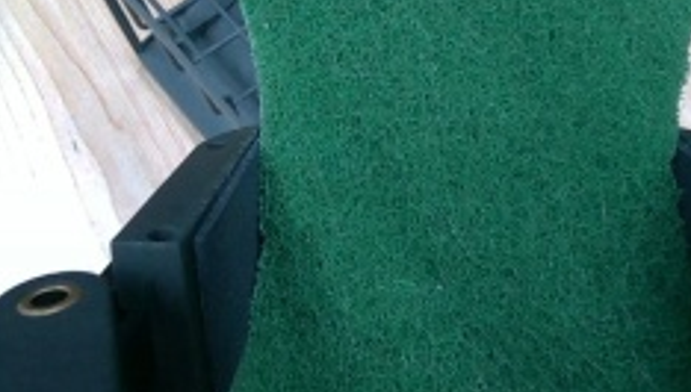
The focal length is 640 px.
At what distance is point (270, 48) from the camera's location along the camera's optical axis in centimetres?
9.1

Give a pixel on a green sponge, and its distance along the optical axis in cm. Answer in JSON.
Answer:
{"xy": [468, 225], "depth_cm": 8.2}

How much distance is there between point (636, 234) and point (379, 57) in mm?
41

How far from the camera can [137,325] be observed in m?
0.072

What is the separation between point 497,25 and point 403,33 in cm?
1.3

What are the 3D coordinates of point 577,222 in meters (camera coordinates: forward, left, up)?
(0.081, -0.030, -0.003)

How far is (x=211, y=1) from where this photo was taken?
11.34 inches

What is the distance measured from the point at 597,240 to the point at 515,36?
29 millimetres

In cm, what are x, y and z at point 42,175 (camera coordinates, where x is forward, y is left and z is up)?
(31.2, 13.9, 1.0)

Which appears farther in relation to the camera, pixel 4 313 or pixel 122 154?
pixel 122 154

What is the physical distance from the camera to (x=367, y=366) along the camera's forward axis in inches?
3.17

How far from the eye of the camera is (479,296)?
80 millimetres

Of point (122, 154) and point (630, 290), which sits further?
point (122, 154)

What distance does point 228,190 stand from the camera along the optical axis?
8.1 centimetres

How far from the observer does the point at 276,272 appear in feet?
0.286

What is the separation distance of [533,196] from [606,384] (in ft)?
0.081

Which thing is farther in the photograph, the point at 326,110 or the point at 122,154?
the point at 122,154

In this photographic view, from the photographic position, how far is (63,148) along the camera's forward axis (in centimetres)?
31.6
